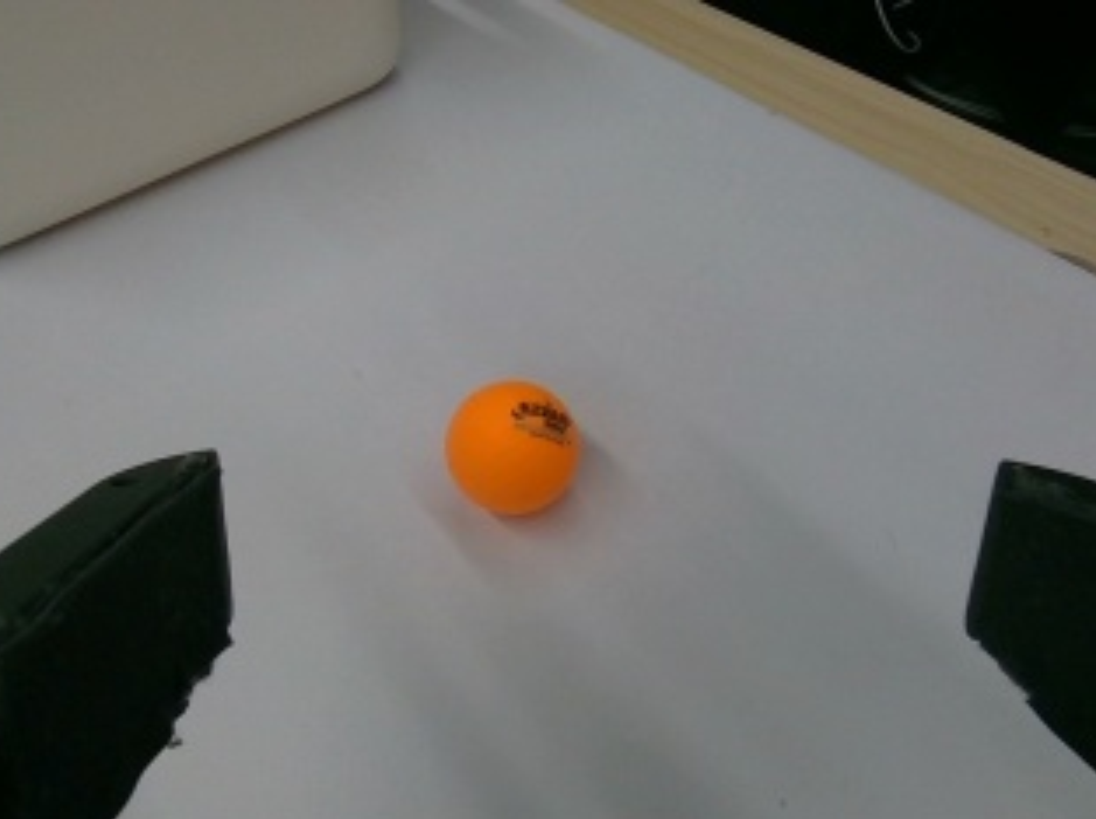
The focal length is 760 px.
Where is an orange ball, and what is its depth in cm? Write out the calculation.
Pixel: (512, 446)
Edge pixels: (446, 448), (579, 448)
Apparent size = 579 − 446 = 133 px
Physical size ≈ 3.8 cm
Distance from the camera = focal length × physical size ÷ apparent size = 760 × 3.8 ÷ 133 = 21.7 cm
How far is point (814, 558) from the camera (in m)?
0.23
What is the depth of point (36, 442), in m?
0.26
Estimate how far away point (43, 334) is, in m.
0.29
